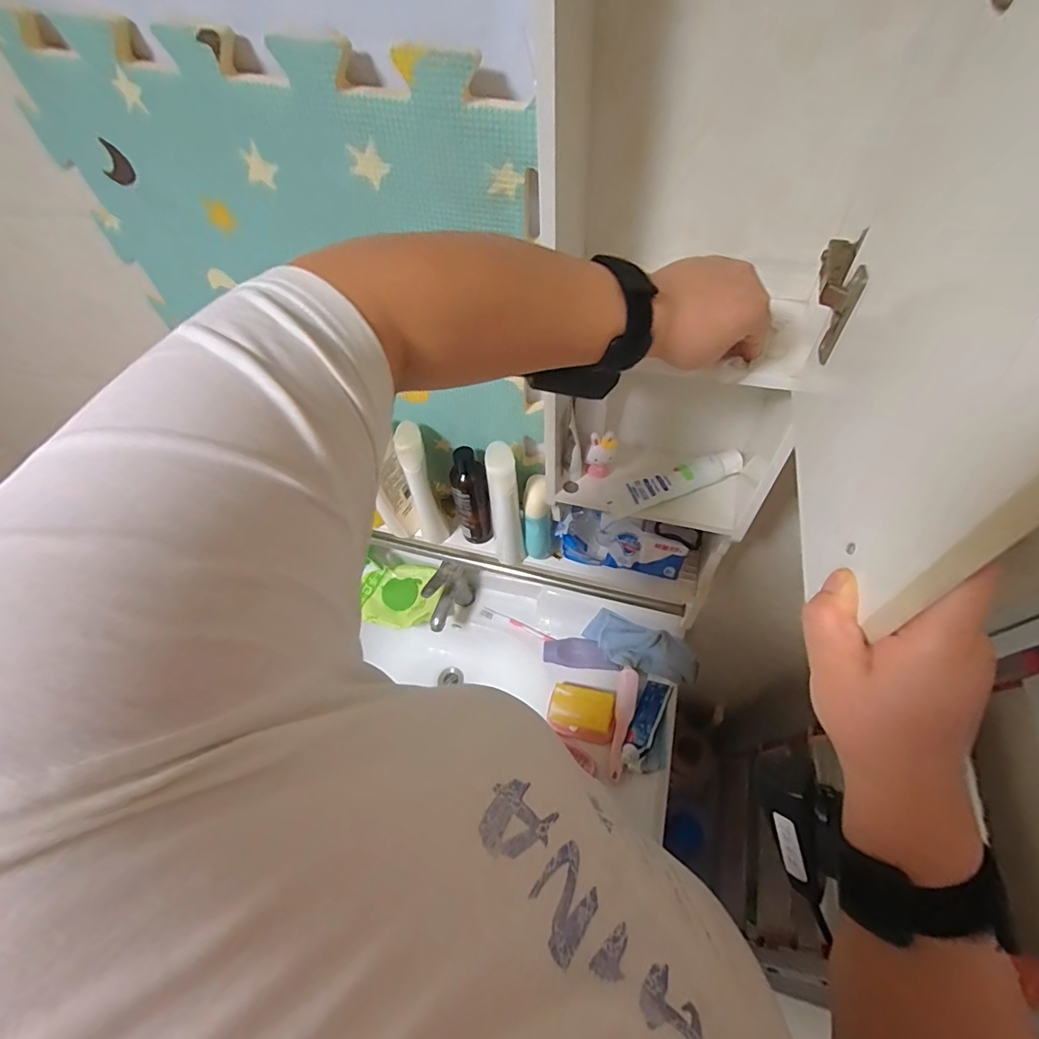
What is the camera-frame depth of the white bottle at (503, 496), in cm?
69.0
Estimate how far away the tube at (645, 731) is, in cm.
86.8
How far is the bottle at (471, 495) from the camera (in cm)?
73.0
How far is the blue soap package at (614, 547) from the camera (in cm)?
72.3
